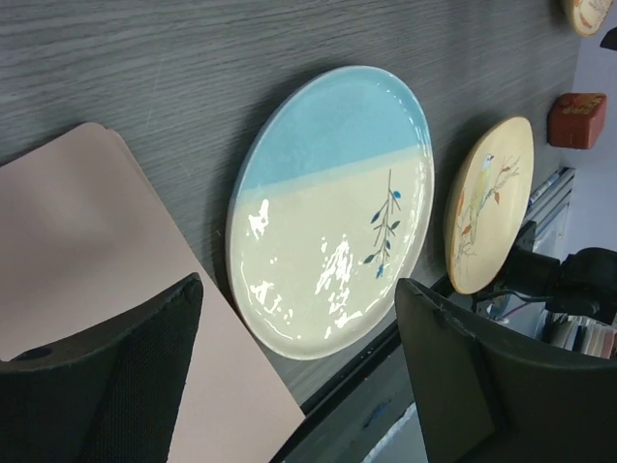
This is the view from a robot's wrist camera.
[INFO] sensor-to-spot at pixel (x=75, y=25) distance: 14.3 cm
[INFO] depth to the spot at pixel (x=562, y=113): 52.6 cm
[INFO] Euclidean the spot at pixel (x=562, y=113)–the spot at pixel (x=512, y=426): 59.5 cm
[INFO] less depth (the spot at pixel (x=258, y=426) vs the spot at pixel (x=512, y=426)): the spot at pixel (x=512, y=426)
[INFO] distant one of the spot at pixel (x=513, y=424), the spot at pixel (x=480, y=110): the spot at pixel (x=480, y=110)
[INFO] line length the spot at pixel (x=480, y=110) to the spot at pixel (x=225, y=56): 30.2 cm
[INFO] real distance the spot at pixel (x=75, y=25) to the spot at pixel (x=513, y=424): 18.5 cm
